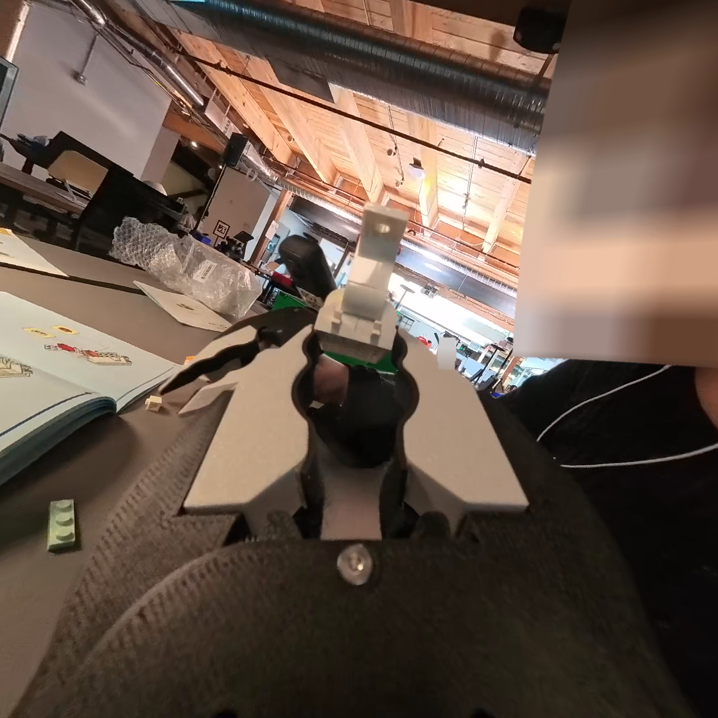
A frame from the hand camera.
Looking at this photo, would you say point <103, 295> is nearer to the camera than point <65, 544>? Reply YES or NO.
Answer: NO
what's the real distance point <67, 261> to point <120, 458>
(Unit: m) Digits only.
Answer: 0.470
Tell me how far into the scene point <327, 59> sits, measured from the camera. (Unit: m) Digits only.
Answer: 2.464
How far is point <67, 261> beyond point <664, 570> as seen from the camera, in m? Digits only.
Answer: 0.313
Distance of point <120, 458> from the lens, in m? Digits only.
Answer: 0.183
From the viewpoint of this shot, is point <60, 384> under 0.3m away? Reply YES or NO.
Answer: YES
